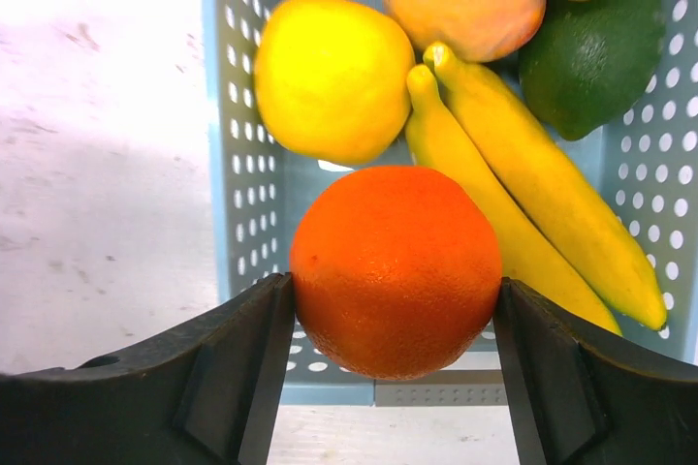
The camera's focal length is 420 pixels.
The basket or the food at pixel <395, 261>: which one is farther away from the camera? The basket.
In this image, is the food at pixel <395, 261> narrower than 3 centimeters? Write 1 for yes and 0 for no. 0
